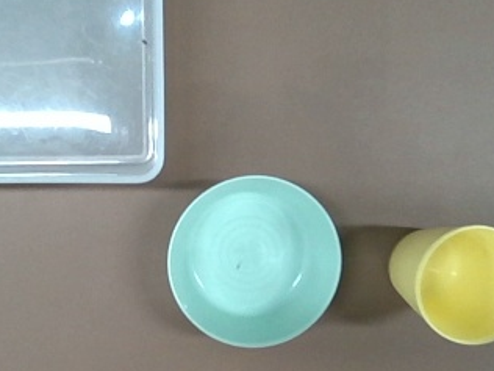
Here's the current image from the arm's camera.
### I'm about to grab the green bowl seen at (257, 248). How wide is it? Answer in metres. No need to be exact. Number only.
0.12

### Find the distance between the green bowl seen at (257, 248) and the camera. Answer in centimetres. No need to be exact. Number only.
46

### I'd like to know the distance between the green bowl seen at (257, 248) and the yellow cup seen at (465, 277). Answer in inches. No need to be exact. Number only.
6

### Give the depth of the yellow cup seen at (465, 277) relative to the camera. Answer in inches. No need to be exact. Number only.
18

